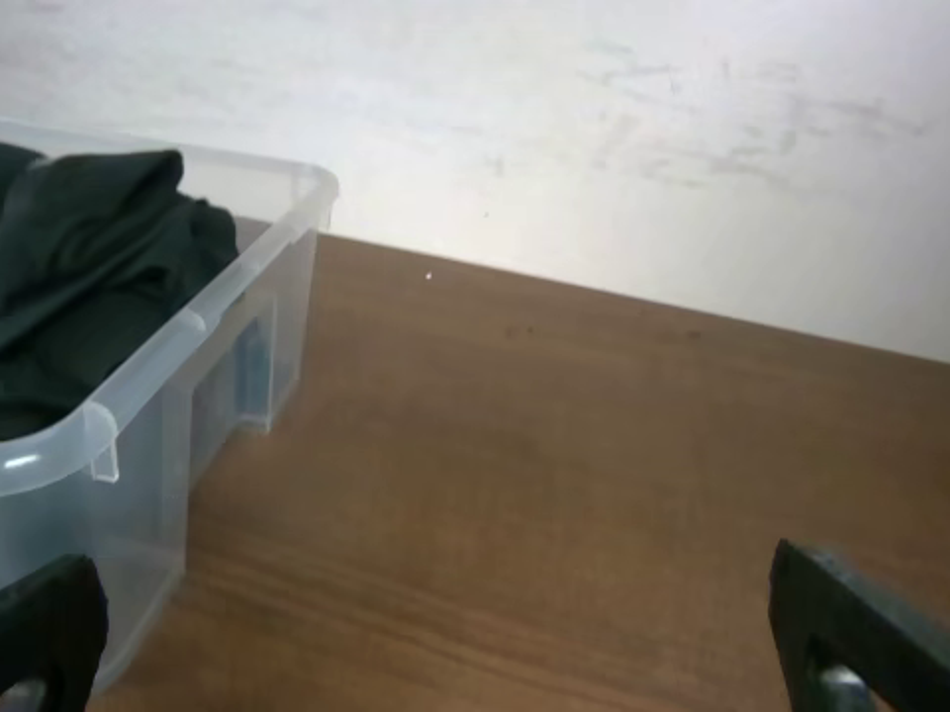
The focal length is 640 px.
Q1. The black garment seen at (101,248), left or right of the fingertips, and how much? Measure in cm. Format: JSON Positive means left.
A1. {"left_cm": 11.6}

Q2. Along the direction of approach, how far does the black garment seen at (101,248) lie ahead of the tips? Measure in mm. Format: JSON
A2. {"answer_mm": 161}

